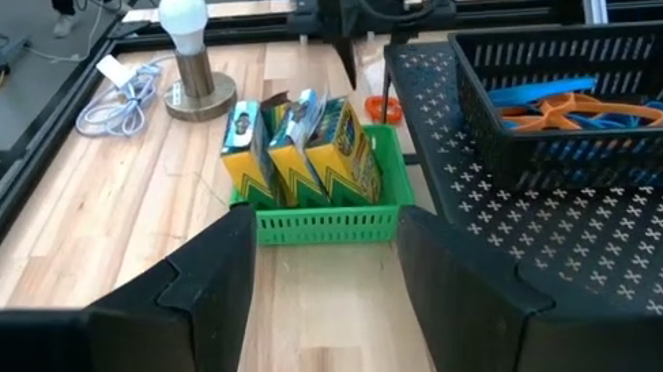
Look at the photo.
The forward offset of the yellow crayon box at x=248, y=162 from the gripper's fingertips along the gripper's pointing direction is 23.7cm.
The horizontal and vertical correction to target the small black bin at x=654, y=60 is 23.6cm to the right and 1.2cm up.
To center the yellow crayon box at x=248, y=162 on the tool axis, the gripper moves 4.4cm to the left and 7.6cm down.
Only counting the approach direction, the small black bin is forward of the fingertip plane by 20.3cm.
